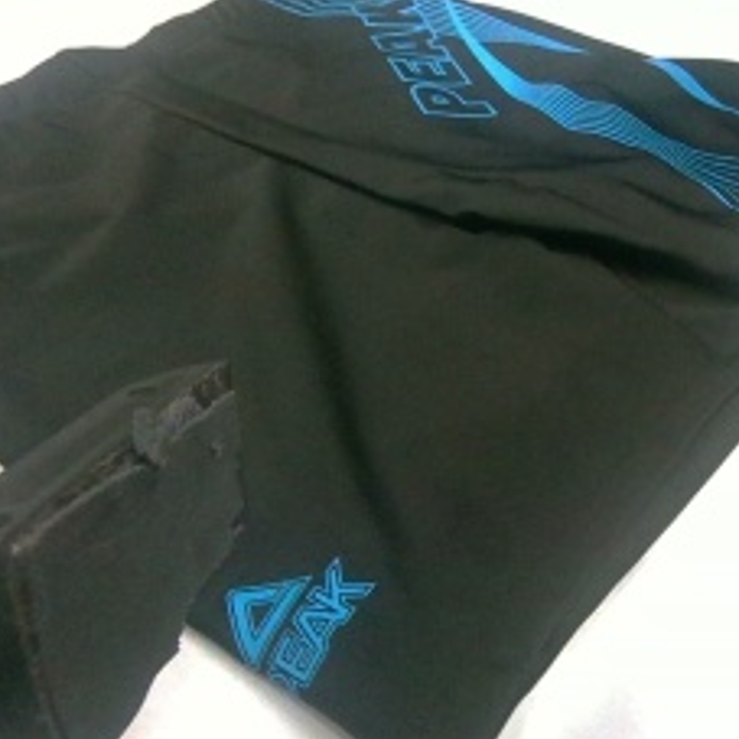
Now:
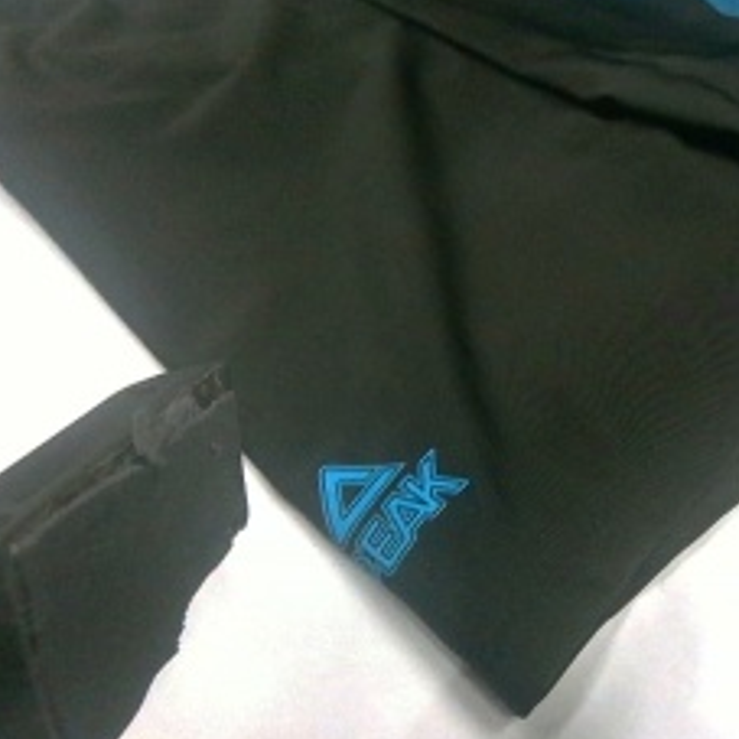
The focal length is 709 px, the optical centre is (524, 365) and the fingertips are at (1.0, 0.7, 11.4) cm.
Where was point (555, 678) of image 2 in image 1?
out of view
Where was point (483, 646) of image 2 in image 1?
out of view
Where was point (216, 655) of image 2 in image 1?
out of view
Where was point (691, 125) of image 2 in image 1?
[549, 231]
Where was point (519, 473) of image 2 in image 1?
[422, 569]
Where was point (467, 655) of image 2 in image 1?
out of view
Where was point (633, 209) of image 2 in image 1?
[505, 311]
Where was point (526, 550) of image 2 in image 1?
[437, 641]
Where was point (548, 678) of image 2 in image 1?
out of view
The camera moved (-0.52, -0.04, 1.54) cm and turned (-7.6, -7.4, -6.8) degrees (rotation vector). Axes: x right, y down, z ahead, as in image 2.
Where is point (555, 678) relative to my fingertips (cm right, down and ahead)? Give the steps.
Match in image 1: out of view, so can't triangulate
Depth ≈ 14.0 cm
Right of the camera = (x − centre x) × depth ÷ focal length = (555 − 524) × 14.0 ÷ 709 = 0.6 cm
Down from the camera = (y − centre y) × depth ÷ focal length = (678 − 365) × 14.0 ÷ 709 = 6.2 cm
From the fingertips = (right, down, depth) − fingertips = (0.6, 6.2, 14.0) − (1.0, 0.7, 11.4) = (-0.4, 5.5, 2.6) cm
Between the fingers? no
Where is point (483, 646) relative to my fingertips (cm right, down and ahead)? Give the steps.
Match in image 1: out of view, so can't triangulate
Depth ≈ 14.1 cm
Right of the camera = (x − centre x) × depth ÷ focal length = (483 − 524) × 14.1 ÷ 709 = -0.8 cm
Down from the camera = (y − centre y) × depth ÷ focal length = (646 − 365) × 14.1 ÷ 709 = 5.6 cm
From the fingertips = (right, down, depth) − fingertips = (-0.8, 5.6, 14.1) − (1.0, 0.7, 11.4) = (-1.8, 4.9, 2.7) cm
Between the fingers? no
